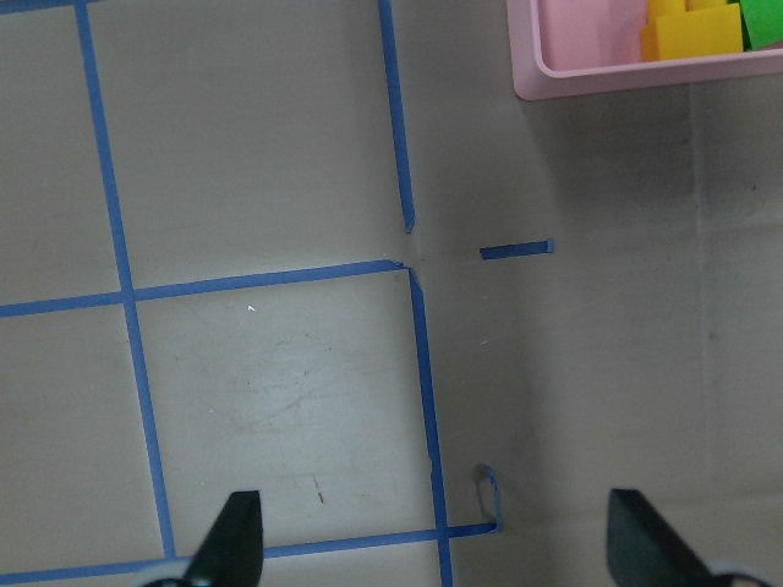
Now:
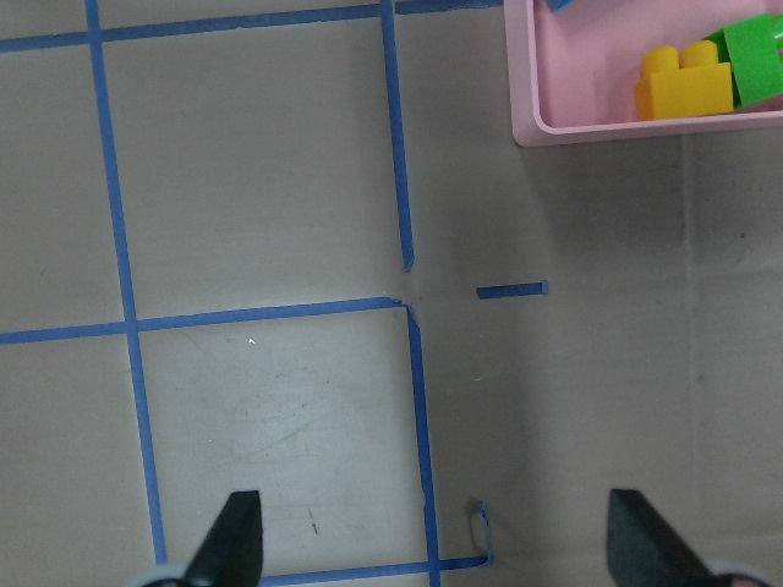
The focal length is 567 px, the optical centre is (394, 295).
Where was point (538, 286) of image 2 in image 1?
[544, 245]
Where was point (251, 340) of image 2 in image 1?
[251, 307]
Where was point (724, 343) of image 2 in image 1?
[737, 299]
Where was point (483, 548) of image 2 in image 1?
[492, 514]
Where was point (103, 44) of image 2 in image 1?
[88, 5]
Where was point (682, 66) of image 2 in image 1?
[688, 9]
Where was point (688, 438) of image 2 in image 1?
[700, 398]
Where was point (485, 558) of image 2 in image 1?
[494, 524]
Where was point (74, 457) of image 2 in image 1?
[74, 431]
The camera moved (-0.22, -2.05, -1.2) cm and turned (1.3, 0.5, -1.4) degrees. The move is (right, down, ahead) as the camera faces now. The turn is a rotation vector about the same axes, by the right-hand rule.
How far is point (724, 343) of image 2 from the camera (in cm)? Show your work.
Match in image 1: (737, 299)
Lens distortion: small
Corrected for the turn = (737, 299) rotated by (-1.3, -0.5, 1.4) degrees = (730, 320)
Shift in y = 320 - 343 = -23 px
Pixels from centre = 320 - 295 = 25 px
Depth = (focal length · move down - pixels from centre · move ahead) / shift = (567 · (-2.05) - 25 · (-1.2)) / (-23) = (-1162.35 - (-30)) / (-23) = -1132.35 / (-23) = 49.2 cm
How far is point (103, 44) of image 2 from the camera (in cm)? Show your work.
Match in image 1: (88, 5)
Lens distortion: small
Corrected for the turn = (88, 5) rotated by (-1.3, -0.5, 1.4) degrees = (92, 12)
Shift in y = 12 - 44 = -32 px
Pixels from centre = 12 - 295 = -283 px
Depth = (focal length · move down - pixels from centre · move ahead) / shift = (567 · (-2.05) - (-283) · (-1.2)) / (-32) = (-1162.35 - 339.6) / (-32) = -1501.95 / (-32) = 46.9 cm
